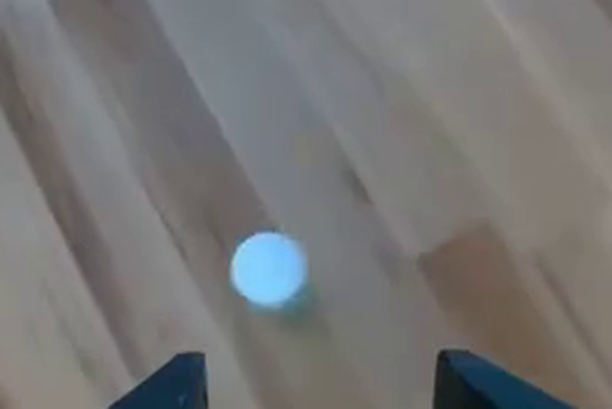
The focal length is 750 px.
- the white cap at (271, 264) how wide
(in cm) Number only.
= 2.7
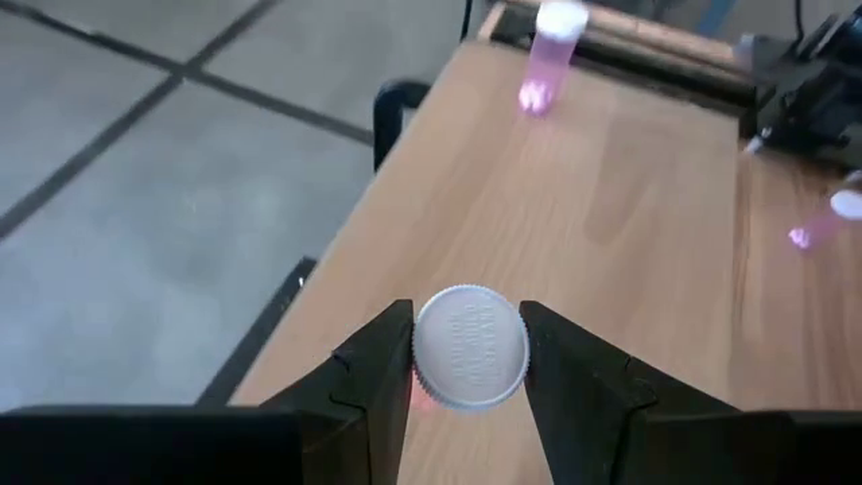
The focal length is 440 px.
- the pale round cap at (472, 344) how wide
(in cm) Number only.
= 2.4
